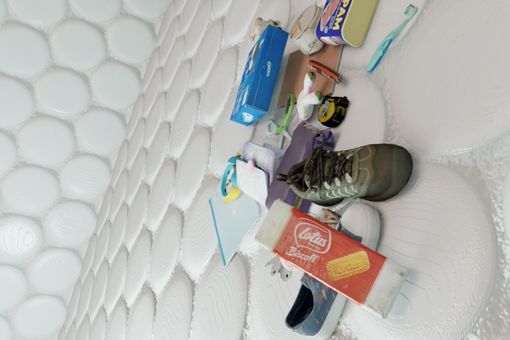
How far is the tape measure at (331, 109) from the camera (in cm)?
83.0
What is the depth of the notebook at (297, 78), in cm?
96.9
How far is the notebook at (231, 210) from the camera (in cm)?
110.2
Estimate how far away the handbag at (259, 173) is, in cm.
95.4
